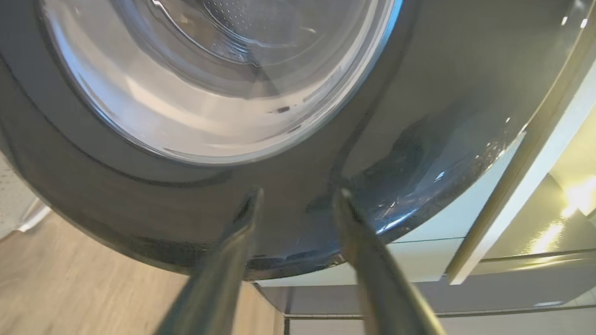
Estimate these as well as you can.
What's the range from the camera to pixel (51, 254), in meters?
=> ~0.453 meters
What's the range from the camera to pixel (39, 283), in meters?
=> ~0.423 meters
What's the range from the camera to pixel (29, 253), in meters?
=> ~0.417 meters
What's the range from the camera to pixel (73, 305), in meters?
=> ~0.474 meters
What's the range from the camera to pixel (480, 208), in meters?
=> ~0.539 meters
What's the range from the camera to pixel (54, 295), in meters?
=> ~0.444 meters
